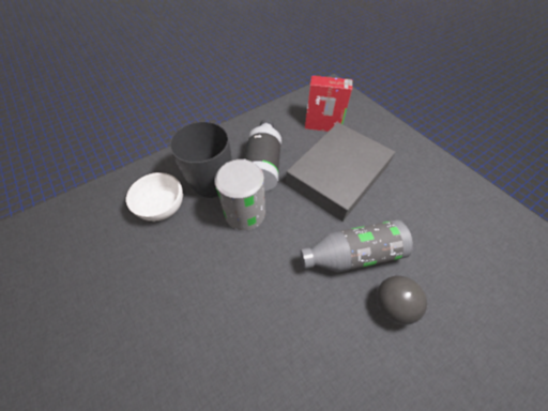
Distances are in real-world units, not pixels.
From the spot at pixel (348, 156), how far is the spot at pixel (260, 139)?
172 mm
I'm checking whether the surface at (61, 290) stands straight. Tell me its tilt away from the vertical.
90°
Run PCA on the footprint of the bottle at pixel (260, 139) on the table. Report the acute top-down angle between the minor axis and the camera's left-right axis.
5°
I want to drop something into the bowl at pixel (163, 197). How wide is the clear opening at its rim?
86 mm
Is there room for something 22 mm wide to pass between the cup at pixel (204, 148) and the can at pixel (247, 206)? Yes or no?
no
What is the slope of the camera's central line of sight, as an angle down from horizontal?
57°
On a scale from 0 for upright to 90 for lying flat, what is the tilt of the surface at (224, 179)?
89°
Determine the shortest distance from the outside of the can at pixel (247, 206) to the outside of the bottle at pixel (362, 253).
92 mm
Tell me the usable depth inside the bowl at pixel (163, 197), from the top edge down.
35 mm
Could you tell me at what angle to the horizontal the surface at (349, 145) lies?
0°
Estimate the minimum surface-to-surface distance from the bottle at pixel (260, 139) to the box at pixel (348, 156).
15 mm
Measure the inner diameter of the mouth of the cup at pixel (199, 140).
93 mm
